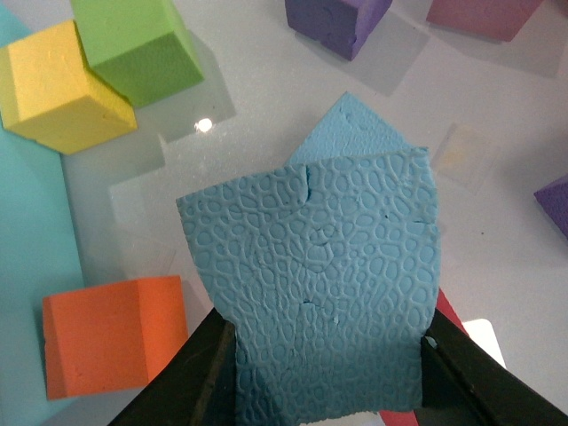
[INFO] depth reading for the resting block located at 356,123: 19.6 centimeters
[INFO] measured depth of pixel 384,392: 8.0 centimeters
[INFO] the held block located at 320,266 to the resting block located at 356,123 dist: 13.7 centimeters
